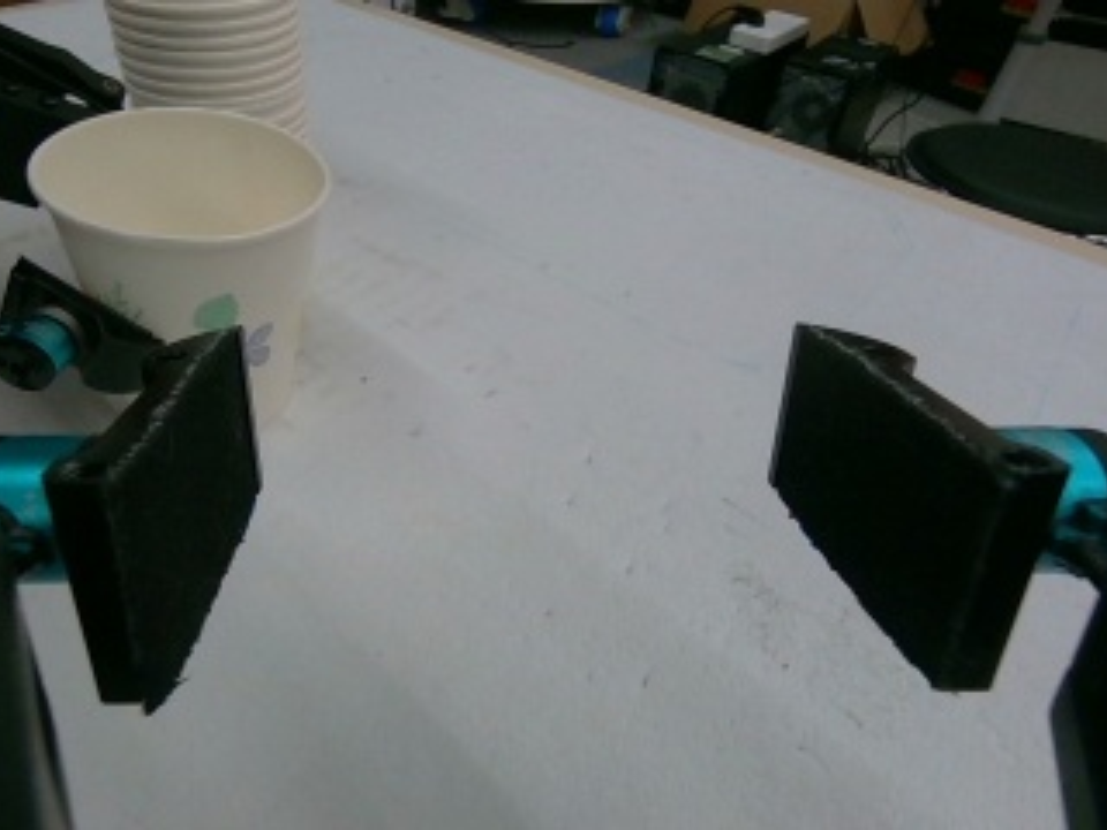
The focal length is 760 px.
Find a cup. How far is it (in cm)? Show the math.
Pixel: (185, 191)
Edge pixels: (74, 127), (302, 296)
Apparent size = √((302 − 74)² + (296 − 127)²) = 284 px
Real size ≈ 7.8 cm
Depth = focal length × real size ÷ apparent size = 760 × 7.8 ÷ 284 = 20.9 cm
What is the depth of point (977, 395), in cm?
27.2
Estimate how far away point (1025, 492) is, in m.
0.071
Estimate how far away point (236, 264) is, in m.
0.192
